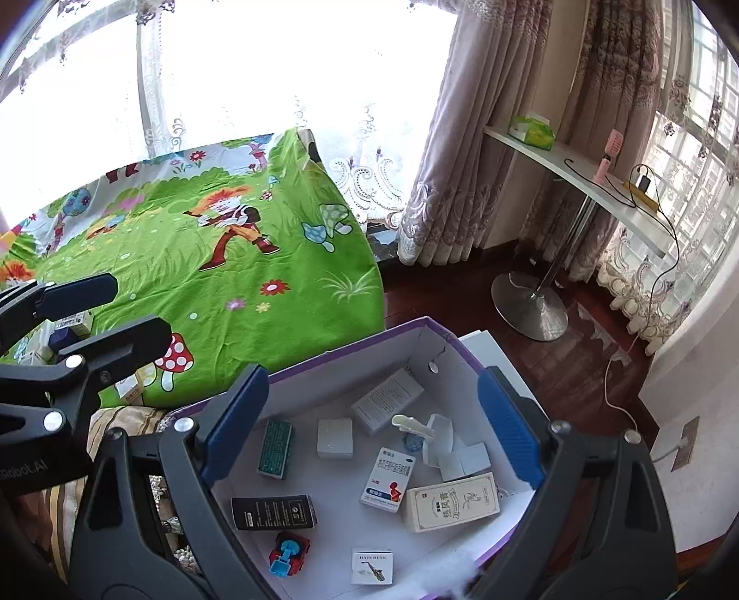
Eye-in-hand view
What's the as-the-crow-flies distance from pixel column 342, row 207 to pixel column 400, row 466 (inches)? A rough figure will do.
I'd say 13 in.
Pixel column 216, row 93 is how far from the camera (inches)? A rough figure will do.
21 in from the camera.
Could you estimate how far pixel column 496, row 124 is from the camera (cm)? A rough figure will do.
Around 79 cm.
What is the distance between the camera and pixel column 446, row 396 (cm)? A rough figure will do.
33 cm from the camera.
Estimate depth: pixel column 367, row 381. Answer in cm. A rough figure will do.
Maybe 36 cm.
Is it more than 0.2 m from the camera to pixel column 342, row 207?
Yes.
